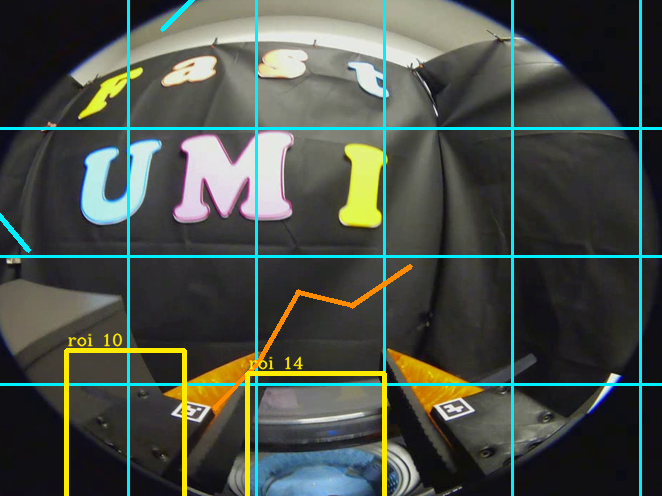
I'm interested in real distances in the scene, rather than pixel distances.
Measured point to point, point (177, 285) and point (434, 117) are 100.9 cm apart.
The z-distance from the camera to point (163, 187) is 43.8 cm.
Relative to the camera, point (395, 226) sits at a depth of 59.9 cm.
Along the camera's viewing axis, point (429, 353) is 64.8 cm out.
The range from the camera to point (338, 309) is 56.1 cm.
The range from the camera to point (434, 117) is 63.5 cm.
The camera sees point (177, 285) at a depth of 45.5 cm.
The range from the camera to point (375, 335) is 59.1 cm.
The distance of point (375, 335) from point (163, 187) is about 72.9 cm.
